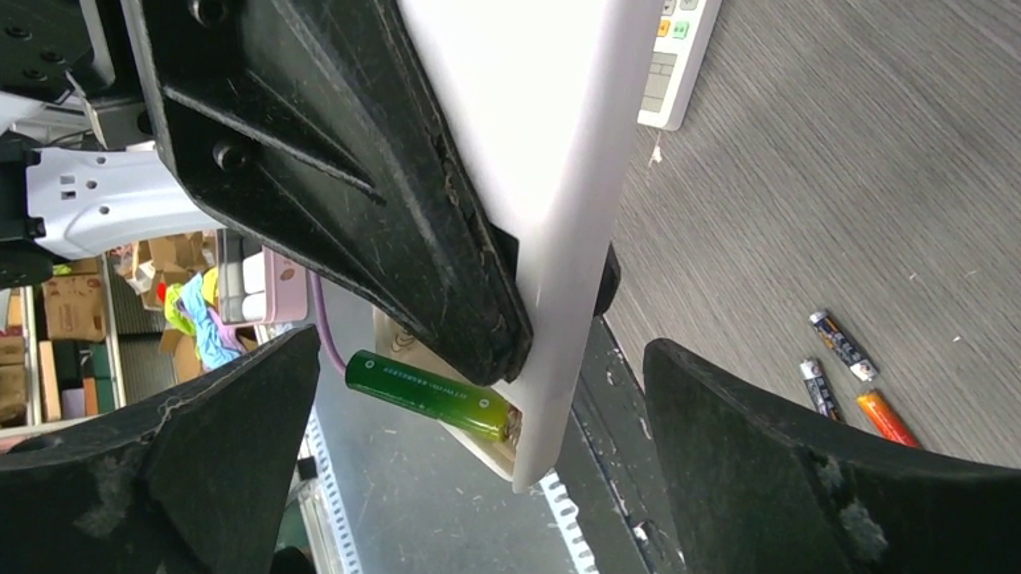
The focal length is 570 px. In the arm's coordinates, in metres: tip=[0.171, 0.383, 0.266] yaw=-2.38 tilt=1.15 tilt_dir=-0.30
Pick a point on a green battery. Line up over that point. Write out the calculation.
Green battery: pixel (468, 408)
Going straight down, the gripper lands at: (478, 342)
Offset right in the picture ≈ 0.014 m
Offset up in the picture ≈ -0.013 m
Picture right, in the arm's axes = (cos(yaw), sin(yaw)) = (cos(-2.38), sin(-2.38)) = (-0.724, -0.690)
Picture up, in the arm's axes = (-sin(yaw), cos(yaw)) = (0.690, -0.724)
Move = offset right * picture right + offset up * picture up = 0.014 * (-0.724, -0.690) + (-0.013) * (0.690, -0.724) = (-0.019, 0.000) m
Goal = tip + move = (0.171, 0.383) + (-0.019, 0.000) = (0.152, 0.383) m
Distance to move = sqrt((-0.019)^2 + 0.000^2) = 0.019 m
Lined up to begin with (within 0.02 m)? 0.019 < 0.02, so yes
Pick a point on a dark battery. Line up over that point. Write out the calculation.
Dark battery: pixel (839, 341)
Going straight down, the gripper lands at: (478, 342)
Offset right in the picture ≈ 0.016 m
Offset up in the picture ≈ -0.010 m
Picture right, in the arm's axes = (cos(yaw), sin(yaw)) = (cos(-2.38), sin(-2.38)) = (-0.724, -0.690)
Picture up, in the arm's axes = (-sin(yaw), cos(yaw)) = (0.690, -0.724)
Move = offset right * picture right + offset up * picture up = 0.016 * (-0.724, -0.690) + (-0.010) * (0.690, -0.724) = (-0.018, -0.004) m
Goal = tip + move = (0.171, 0.383) + (-0.018, -0.004) = (0.153, 0.379) m
Distance to move = sqrt((-0.018)^2 + (-0.004)^2) = 0.018 m
Lined up to begin with (within 0.02 m)? 0.018 < 0.02, so yes
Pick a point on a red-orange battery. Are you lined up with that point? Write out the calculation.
Red-orange battery: pixel (877, 409)
Going straight down, the gripper lands at: (478, 342)
Offset right in the picture ≈ 0.034 m
Offset up in the picture ≈ -0.043 m
Picture right, in the arm's axes = (cos(yaw), sin(yaw)) = (cos(-2.38), sin(-2.38)) = (-0.724, -0.690)
Picture up, in the arm's axes = (-sin(yaw), cos(yaw)) = (0.690, -0.724)
Move = offset right * picture right + offset up * picture up = 0.034 * (-0.724, -0.690) + (-0.043) * (0.690, -0.724) = (-0.054, 0.008) m
Goal = tip + move = (0.171, 0.383) + (-0.054, 0.008) = (0.117, 0.391) m
Distance to move = sqrt((-0.054)^2 + 0.008^2) = 0.055 m
Lined up (within 0.02 m)? 0.055 >= 0.02, so no
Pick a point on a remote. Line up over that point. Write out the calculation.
Remote: pixel (683, 45)
Going straight down, the gripper lands at: (478, 342)
Offset right in the picture ≈ -0.062 m, after correcting for the viewing angle (in raw pixels, the point is right of the landing spot)
Offset up in the picture ≈ 0.171 m
Picture right, in the arm's axes = (cos(yaw), sin(yaw)) = (cos(-2.38), sin(-2.38)) = (-0.724, -0.690)
Picture up, in the arm's axes = (-sin(yaw), cos(yaw)) = (0.690, -0.724)
Move = offset right * picture right + offset up * picture up = -0.062 * (-0.724, -0.690) + 0.171 * (0.690, -0.724) = (0.163, -0.081) m
Goal = tip + move = (0.171, 0.383) + (0.163, -0.081) = (0.334, 0.302) m
Distance to move = sqrt(0.163^2 + (-0.081)^2) = 0.182 m
Lined up to begin with (within 0.02 m)? 0.182 >= 0.02, so no
